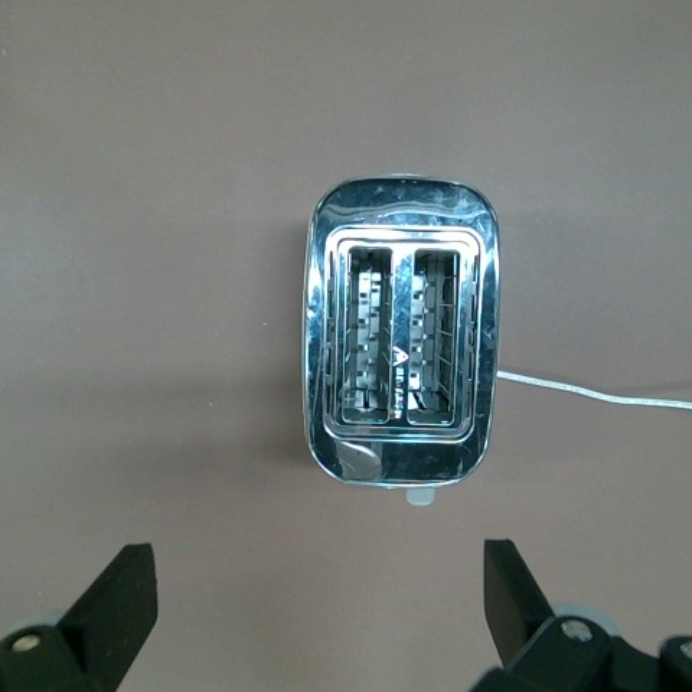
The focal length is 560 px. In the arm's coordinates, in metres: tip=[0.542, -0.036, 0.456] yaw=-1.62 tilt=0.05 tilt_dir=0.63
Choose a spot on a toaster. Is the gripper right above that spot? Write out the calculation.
Toaster: at (401, 346)
Where the gripper would land: (352, 389)
Gap right in the image ≈ 0.040 m
Gap up in the image ≈ 0.039 m
Image right, in the arm's axes = (cos(yaw), sin(yaw)) = (cos(-1.62), sin(-1.62)) = (-0.049, -0.999)
Image up, in the arm's axes = (-sin(yaw), cos(yaw)) = (0.999, -0.049)
Move = gap right * image right + gap up * image up = 0.040 * (-0.049, -0.999) + 0.039 * (0.999, -0.049) = (0.037, -0.042) m
Target = tip + move = (0.542, -0.036) + (0.037, -0.042) = (0.579, -0.078) m
Distance to move = sqrt(0.037^2 + (-0.042)^2) = 0.056 m
Lined up (within 0.02 m)? 0.056 >= 0.02, so no
